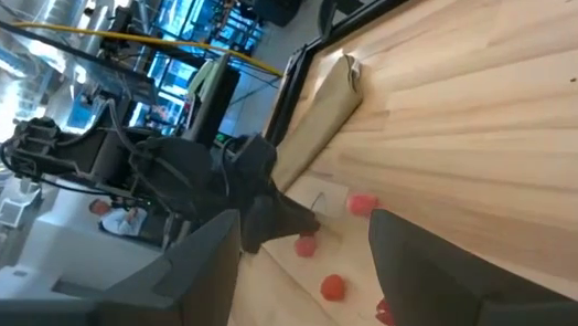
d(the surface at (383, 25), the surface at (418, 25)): 9.0 centimeters.
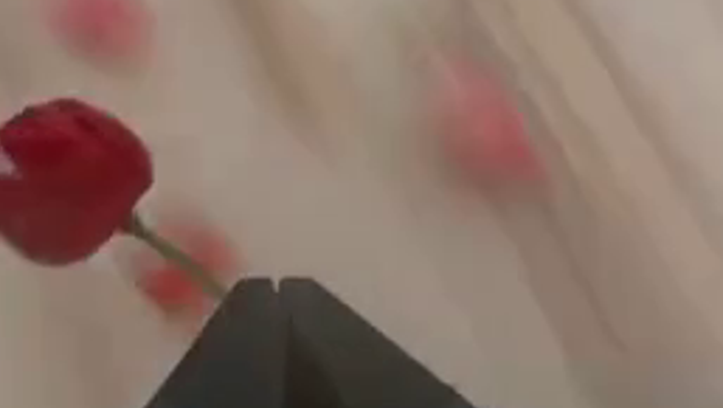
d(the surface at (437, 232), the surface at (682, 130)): 7.6 centimeters.
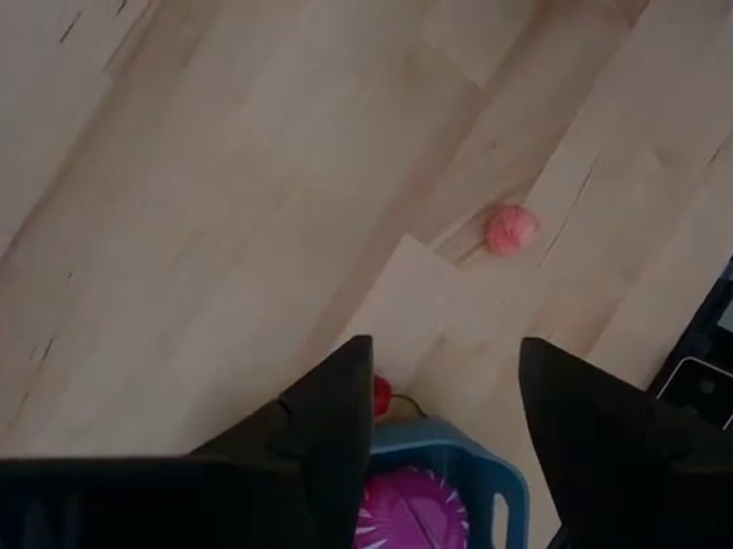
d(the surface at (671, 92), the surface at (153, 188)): 27.7 centimeters.
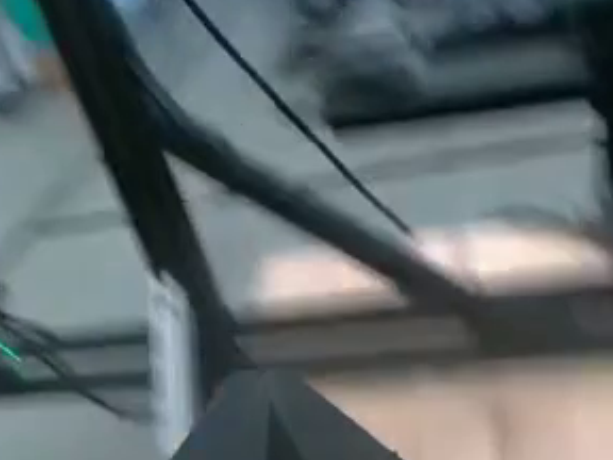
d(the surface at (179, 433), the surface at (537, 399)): 24.2 centimeters.
